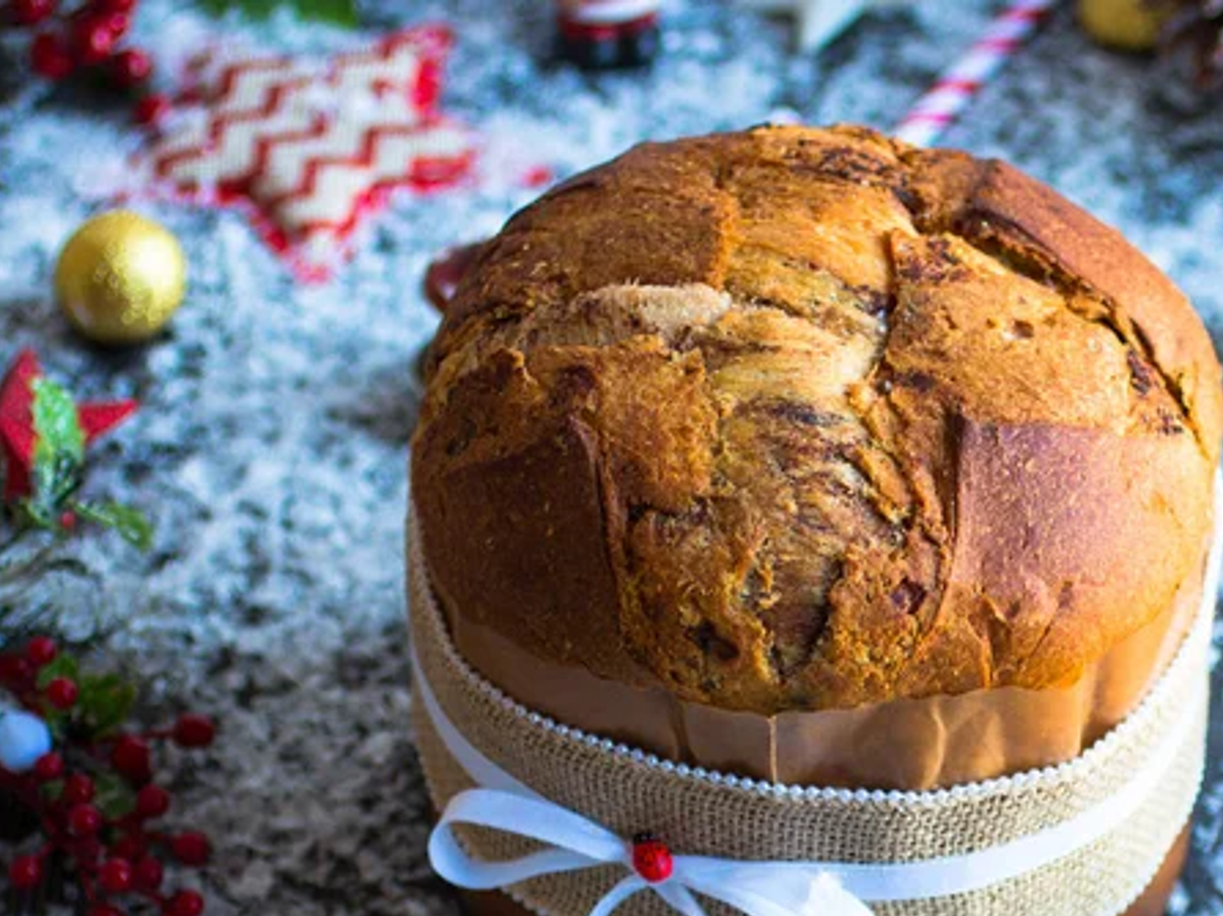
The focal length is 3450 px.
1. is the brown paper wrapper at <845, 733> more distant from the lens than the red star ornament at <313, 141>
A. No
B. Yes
A
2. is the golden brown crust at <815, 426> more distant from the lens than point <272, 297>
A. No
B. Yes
A
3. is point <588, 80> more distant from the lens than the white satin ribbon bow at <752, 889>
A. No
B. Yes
B
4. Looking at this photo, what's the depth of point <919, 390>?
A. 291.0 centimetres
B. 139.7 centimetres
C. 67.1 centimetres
C
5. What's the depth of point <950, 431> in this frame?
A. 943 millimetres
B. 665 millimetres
B
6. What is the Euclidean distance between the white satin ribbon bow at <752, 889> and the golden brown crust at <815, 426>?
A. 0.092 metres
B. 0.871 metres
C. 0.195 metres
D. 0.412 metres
A
